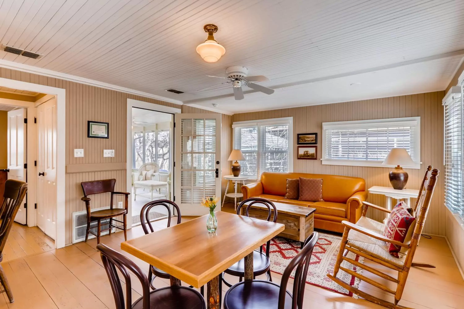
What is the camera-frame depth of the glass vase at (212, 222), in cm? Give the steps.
Edge pixels: (210, 210), (212, 232)
Physical size across the line of sight ≈ 17.0 cm
Apparent size = √((212 − 210)² + (232 − 210)²) = 22 px
Focal length ≈ 230 px
Depth = focal length × physical size ÷ apparent size = 230 × 17.0 ÷ 22 = 177.7 cm
